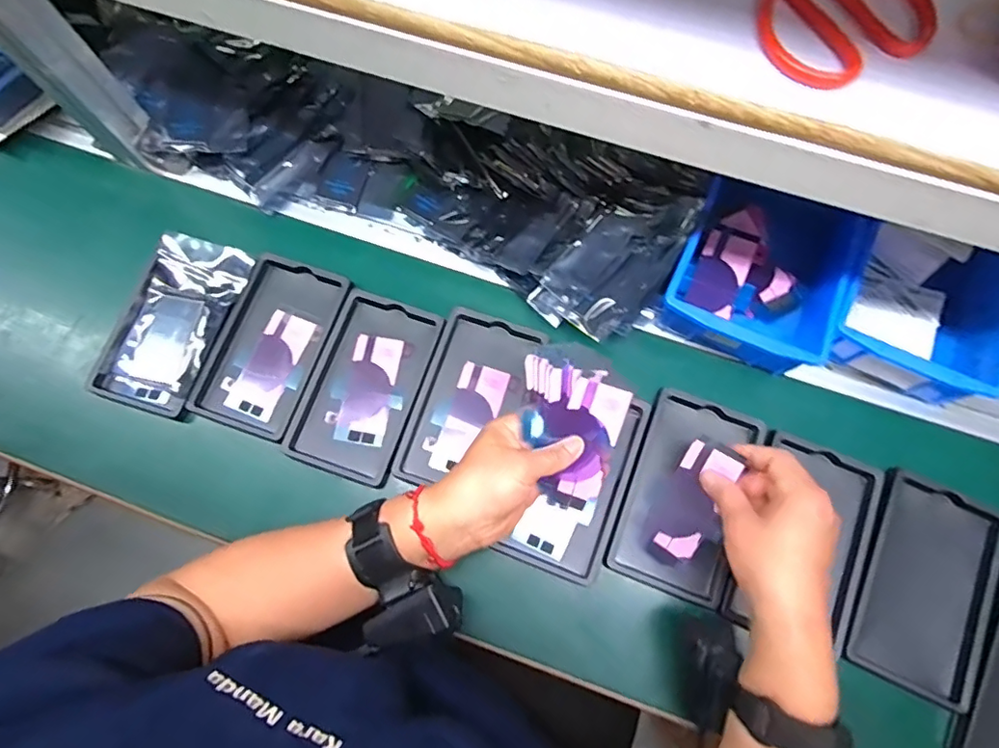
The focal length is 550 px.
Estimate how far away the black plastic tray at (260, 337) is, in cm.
49.6
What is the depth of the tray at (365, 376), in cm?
48.5
